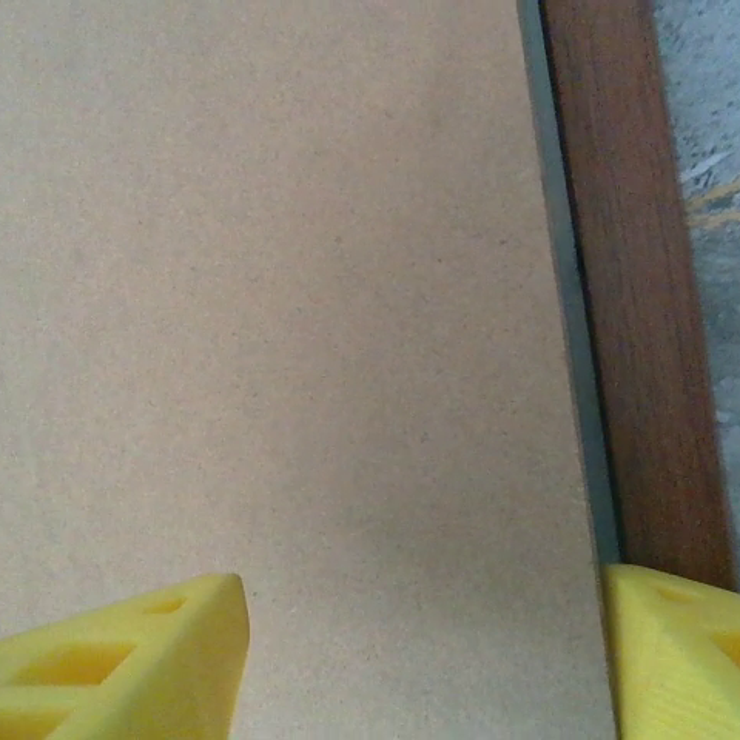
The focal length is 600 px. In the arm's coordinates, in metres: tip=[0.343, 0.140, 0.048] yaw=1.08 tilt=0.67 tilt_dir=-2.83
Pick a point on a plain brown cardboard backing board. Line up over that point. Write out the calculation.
Plain brown cardboard backing board: at (242, 330)
Where the gripper would land: (494, 548)
Error right in the picture: about -0.063 m
Error up in the picture: about 0.047 m
Picture right, in the arm's axes = (cos(yaw), sin(yaw)) = (cos(1.08), sin(1.08)) = (0.471, 0.882)
Picture up, in the arm's axes = (-sin(yaw), cos(yaw)) = (-0.882, 0.471)
Move = error right * picture right + error up * picture up = -0.063 * (0.471, 0.882) + 0.047 * (-0.882, 0.471) = (-0.071, -0.033) m
New position = tip + move = (0.343, 0.140) + (-0.071, -0.033) = (0.272, 0.107) m
Length of the move = sqrt((-0.071)^2 + (-0.033)^2) = 0.078 m
Lined up to begin with (within 0.02 m)? 0.078 >= 0.02, so no
